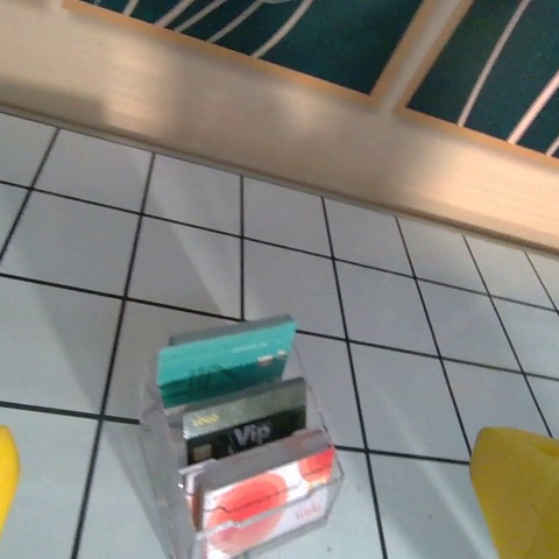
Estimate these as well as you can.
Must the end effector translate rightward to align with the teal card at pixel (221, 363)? no
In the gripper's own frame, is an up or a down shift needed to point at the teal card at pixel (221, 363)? Shift down.
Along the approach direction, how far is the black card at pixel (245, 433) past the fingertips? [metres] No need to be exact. 0.14 metres along the approach axis.
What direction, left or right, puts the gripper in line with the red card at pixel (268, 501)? Right, I think.
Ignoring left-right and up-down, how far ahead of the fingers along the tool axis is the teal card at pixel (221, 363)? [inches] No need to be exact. Something like 7 inches.
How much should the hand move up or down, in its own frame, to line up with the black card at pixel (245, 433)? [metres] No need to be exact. The gripper should go 0.14 metres down.
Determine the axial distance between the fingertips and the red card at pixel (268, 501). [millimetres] Estimated 113 millimetres.
